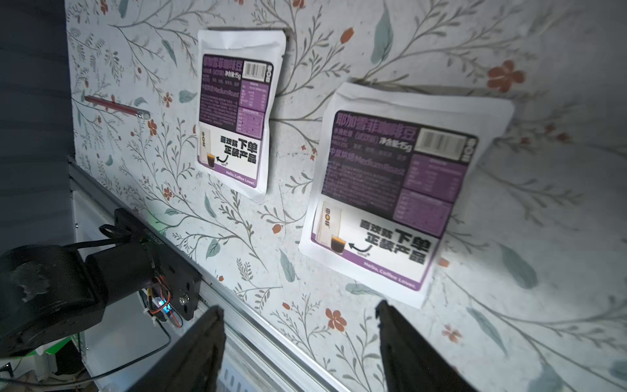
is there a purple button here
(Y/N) N
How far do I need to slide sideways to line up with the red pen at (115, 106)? left by 26.0 cm
